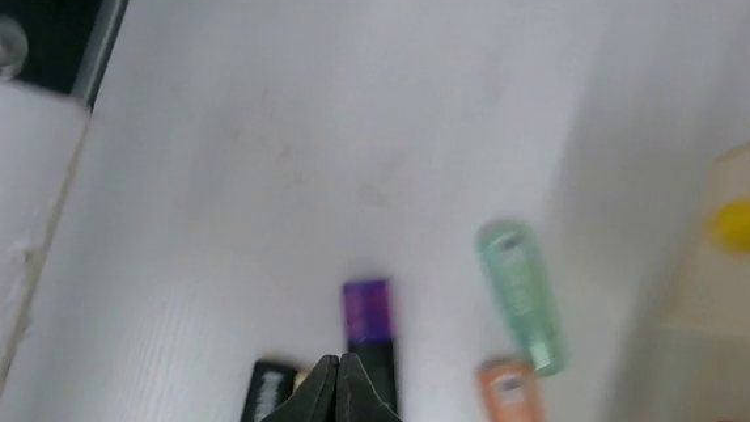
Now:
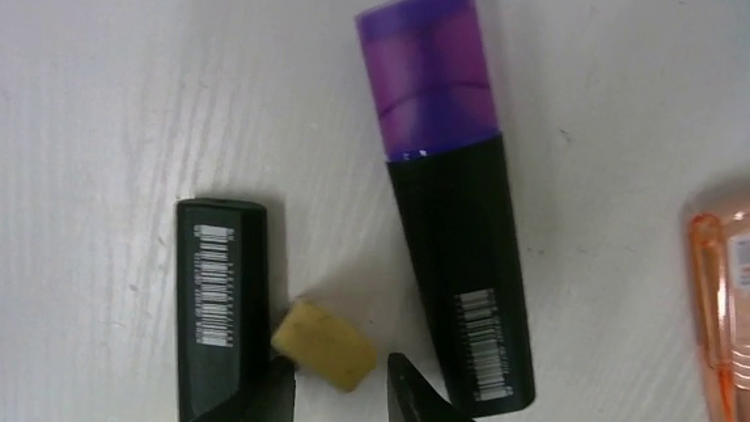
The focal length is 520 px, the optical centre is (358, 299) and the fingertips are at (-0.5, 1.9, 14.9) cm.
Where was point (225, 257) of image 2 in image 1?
[276, 389]
